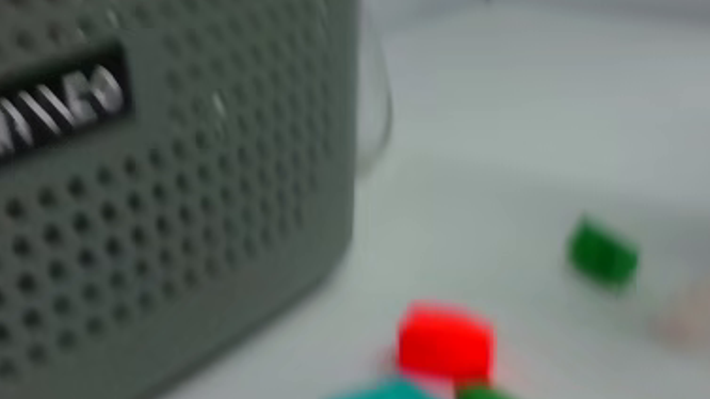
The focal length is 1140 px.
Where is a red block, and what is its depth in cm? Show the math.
Pixel: (445, 343)
Endpoints: (400, 334), (492, 352)
Size in pixels = √((492 - 400)² + (352 - 334)²) = 94 px
Physical size ≈ 3.1 cm
Depth = focal length × physical size / size in pixels = 1140 × 3.1 / 94 = 37.6 cm
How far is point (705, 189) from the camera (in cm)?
55.7
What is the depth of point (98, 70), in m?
0.311
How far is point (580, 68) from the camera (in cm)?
77.3
